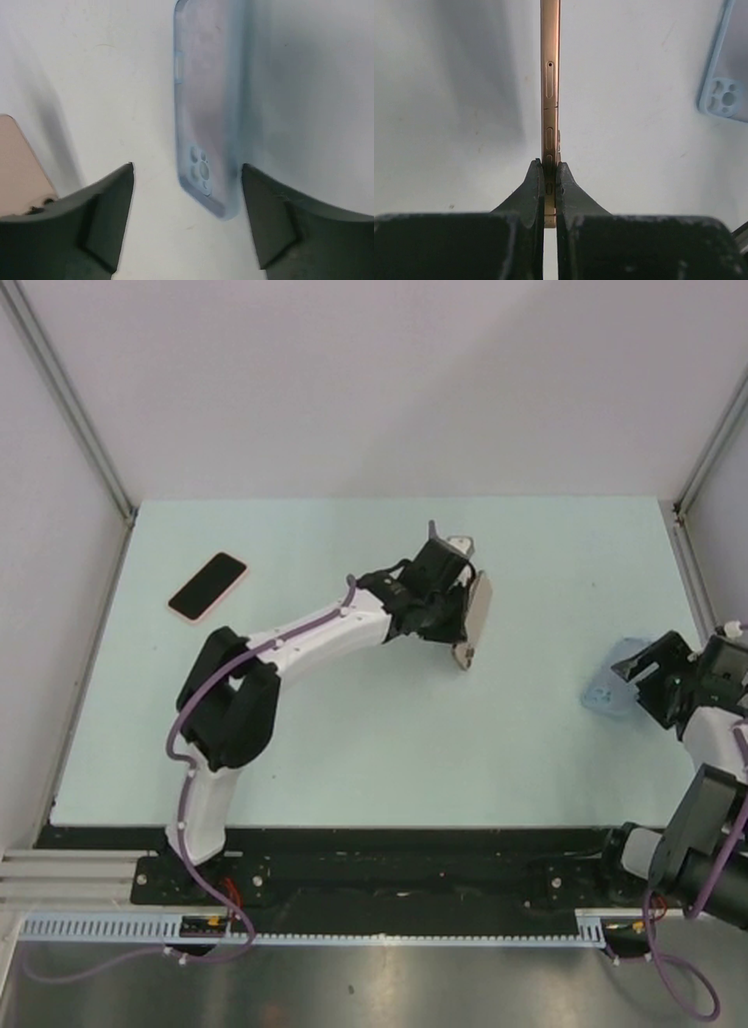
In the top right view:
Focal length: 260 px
From this vantage point, how far off is the phone at (550, 75) in centimeters? Format: JSON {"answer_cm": 11.5}
What distance is point (588, 148) from the camera at in centimeters? Format: JSON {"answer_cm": 27.1}
Is the distance from the camera to point (462, 211) smaller than the distance from the camera to point (681, 132)? Format: JSON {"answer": true}
Estimate the camera's range to point (511, 93). Measure in centimeters. Format: JSON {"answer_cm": 23.1}
How far is point (702, 214) from me, looking through this camera in centimeters? Format: JSON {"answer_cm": 35.8}
Work out how far point (423, 121) is from the camera's viewpoint. Measure in centimeters. Format: JSON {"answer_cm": 21.0}
